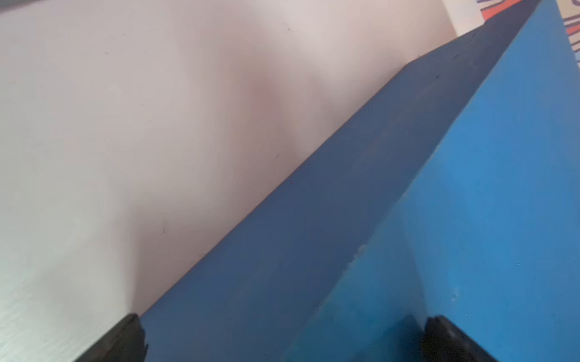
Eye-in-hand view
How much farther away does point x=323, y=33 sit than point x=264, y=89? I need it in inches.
~1.4 in
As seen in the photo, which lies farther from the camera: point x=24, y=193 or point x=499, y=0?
Point x=499, y=0
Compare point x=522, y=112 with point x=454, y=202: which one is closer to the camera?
Point x=454, y=202
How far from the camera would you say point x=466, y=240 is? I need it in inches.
~4.6 in
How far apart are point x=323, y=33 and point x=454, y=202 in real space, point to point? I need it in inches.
~7.3 in
